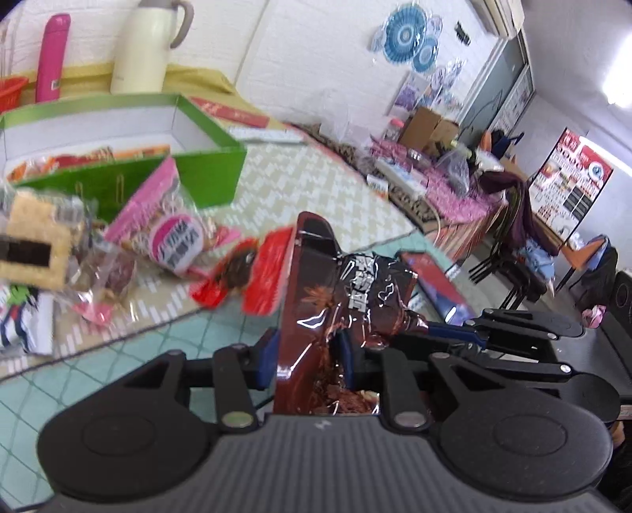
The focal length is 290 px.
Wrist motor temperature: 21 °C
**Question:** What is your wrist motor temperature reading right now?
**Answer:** My wrist motor temperature reads 21 °C.

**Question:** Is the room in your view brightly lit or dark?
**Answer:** The room is brightly lit.

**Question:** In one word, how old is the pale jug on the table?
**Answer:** Unknown

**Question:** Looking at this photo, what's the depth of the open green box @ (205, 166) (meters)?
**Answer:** About 0.25 meters.

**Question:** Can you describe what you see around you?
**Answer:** I see a table with assorted packaged snacks and an open box on it, with my gripper in the foreground. Behind it are a pale jug, white walls with blue round decorations, and a cluttered area with a chair and a wall calendar.

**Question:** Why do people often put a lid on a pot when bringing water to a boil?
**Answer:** A lid traps heat and steam, so the water boils sooner.

